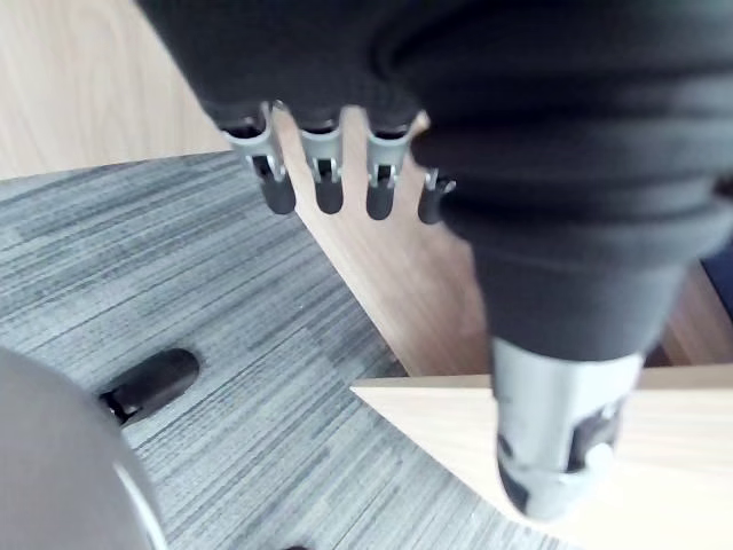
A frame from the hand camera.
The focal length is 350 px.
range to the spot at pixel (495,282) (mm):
62
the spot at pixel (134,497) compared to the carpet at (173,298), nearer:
spot at pixel (134,497)
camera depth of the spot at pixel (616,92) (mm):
39
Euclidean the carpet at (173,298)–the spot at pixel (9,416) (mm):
420
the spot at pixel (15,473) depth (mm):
123
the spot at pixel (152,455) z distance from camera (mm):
467
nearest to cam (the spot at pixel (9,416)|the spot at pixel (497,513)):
spot at pixel (9,416)
